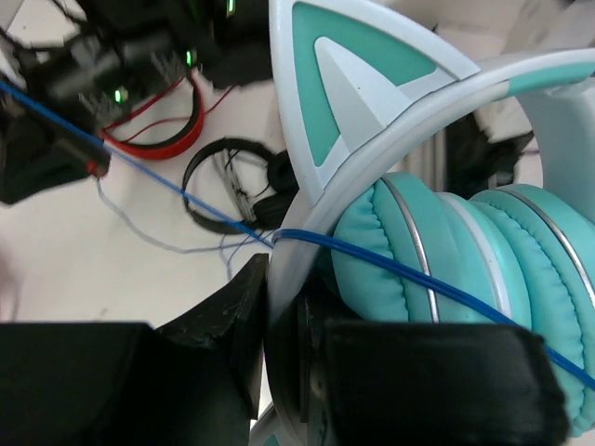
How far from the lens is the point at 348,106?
8.8cm

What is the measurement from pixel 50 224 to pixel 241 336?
1.831 feet

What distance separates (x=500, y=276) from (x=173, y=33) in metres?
0.25

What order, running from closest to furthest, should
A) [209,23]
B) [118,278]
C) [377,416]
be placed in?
[377,416] < [209,23] < [118,278]

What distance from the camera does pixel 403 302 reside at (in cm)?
8.8

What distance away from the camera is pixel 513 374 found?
0.03 meters

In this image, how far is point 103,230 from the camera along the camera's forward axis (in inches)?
20.45

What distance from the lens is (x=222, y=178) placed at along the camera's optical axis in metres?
0.55

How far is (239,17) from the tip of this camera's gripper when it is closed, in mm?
179

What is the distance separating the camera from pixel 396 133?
0.288 feet

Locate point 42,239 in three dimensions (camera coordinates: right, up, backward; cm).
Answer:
(-36.1, -1.8, -51.0)

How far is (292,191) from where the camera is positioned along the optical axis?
0.50m

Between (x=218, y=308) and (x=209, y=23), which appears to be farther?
(x=209, y=23)

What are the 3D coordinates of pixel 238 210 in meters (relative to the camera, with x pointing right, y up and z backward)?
(-0.087, 0.023, -0.540)

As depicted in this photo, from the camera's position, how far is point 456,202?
0.348 ft

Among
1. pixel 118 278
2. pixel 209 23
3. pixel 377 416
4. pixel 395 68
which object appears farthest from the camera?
pixel 118 278

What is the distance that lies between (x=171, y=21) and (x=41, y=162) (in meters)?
0.16

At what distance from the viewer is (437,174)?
1.838 feet

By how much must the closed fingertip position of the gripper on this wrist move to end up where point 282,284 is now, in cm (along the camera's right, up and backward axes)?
(0.2, 0.0, 4.8)

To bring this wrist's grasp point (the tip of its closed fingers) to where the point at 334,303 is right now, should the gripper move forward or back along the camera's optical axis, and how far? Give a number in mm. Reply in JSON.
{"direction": "back", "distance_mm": 54}

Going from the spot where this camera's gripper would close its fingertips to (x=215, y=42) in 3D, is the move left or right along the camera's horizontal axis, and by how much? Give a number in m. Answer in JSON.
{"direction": "left", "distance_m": 0.049}

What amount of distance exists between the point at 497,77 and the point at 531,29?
308 mm

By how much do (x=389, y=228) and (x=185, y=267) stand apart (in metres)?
0.46

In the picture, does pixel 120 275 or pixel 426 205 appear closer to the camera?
pixel 426 205

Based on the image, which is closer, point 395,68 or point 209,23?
point 395,68

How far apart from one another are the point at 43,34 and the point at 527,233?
804 mm

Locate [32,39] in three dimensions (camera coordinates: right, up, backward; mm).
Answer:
(-459, 323, -625)
